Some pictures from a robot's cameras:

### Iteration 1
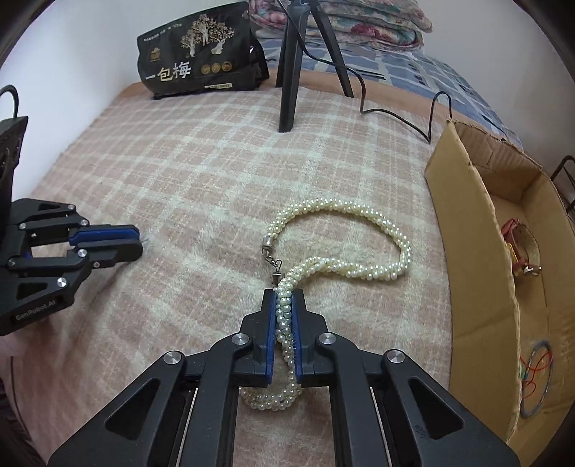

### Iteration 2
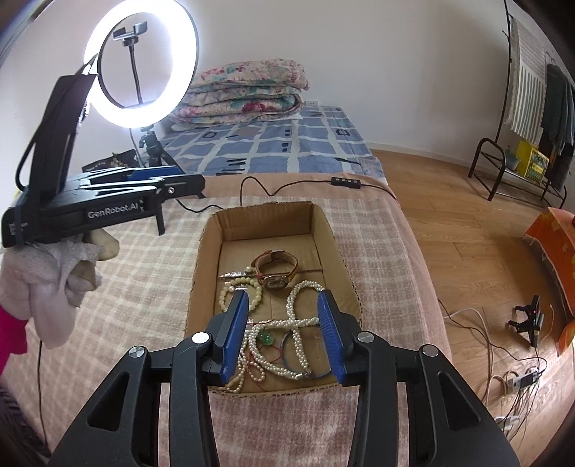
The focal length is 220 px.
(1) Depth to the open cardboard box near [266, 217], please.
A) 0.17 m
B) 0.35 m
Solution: B
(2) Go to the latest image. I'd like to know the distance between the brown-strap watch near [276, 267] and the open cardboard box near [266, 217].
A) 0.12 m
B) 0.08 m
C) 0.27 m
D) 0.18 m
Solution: B
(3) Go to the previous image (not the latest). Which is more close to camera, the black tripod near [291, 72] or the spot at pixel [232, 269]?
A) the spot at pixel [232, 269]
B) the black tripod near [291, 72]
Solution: A
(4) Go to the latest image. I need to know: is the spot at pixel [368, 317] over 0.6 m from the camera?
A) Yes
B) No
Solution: B
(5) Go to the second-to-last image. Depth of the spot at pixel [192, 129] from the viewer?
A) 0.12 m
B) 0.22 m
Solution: B
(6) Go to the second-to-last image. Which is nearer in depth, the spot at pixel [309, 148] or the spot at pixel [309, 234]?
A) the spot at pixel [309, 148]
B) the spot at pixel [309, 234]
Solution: B
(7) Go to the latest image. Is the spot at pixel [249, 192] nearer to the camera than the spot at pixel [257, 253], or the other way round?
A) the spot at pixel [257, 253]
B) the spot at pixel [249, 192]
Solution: A
